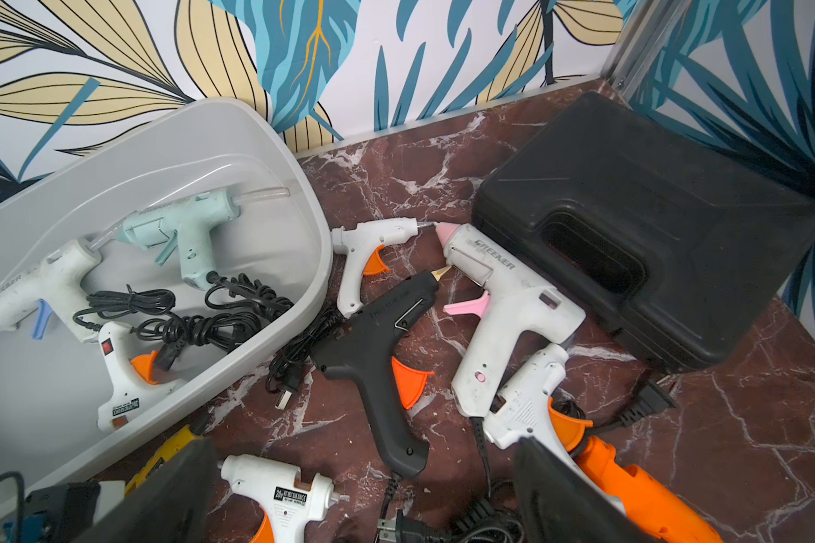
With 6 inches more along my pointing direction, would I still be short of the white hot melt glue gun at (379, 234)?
Yes.

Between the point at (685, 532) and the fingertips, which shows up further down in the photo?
The point at (685, 532).

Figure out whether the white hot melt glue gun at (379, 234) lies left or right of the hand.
Right.

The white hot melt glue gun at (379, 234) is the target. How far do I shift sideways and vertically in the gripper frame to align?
0.7 inches right / 1.4 inches down.

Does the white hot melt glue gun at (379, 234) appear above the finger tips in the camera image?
Yes.

